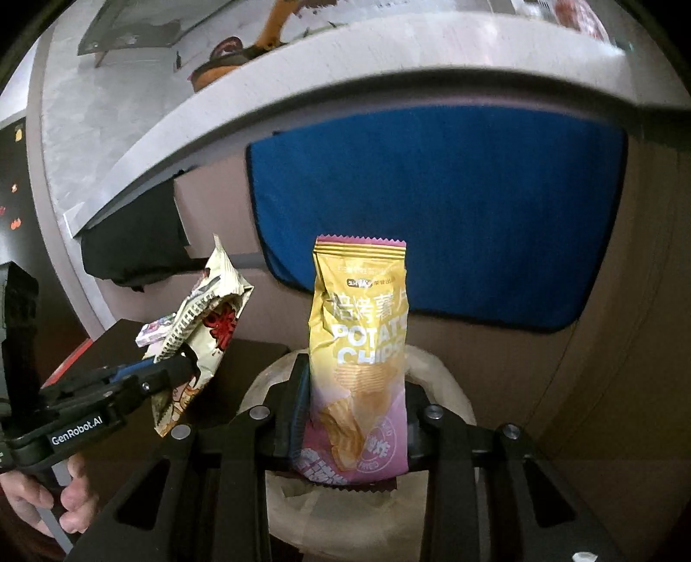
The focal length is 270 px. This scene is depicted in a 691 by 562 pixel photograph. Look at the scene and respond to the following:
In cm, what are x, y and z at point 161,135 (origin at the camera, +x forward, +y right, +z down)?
(23.4, -23.2, -20.0)

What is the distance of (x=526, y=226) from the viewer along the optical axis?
0.18 m

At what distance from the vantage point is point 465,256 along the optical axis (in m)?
0.22

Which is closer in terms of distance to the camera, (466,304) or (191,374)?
(191,374)

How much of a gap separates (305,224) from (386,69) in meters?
0.17

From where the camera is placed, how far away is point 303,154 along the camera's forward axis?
223 mm

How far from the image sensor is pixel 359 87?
0.17m

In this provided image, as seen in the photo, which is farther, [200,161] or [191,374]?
[200,161]

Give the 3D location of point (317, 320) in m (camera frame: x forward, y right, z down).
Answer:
(0.100, -0.010, 0.010)

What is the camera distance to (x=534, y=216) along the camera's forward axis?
0.18m

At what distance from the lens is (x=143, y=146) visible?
25.1 centimetres

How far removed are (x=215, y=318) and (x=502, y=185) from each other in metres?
0.23

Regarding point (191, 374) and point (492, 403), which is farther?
point (492, 403)

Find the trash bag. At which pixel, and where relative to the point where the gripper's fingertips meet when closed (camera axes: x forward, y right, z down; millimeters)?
(441,380), offset (117, 97, 52)

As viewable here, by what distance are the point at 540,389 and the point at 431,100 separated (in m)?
0.37

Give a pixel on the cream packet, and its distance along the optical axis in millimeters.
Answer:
[211, 311], 154 millimeters

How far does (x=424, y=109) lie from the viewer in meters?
0.17

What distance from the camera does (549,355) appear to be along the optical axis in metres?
0.24

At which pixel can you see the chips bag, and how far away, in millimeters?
[358,336], 91 millimeters

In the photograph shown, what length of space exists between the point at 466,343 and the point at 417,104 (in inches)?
9.80
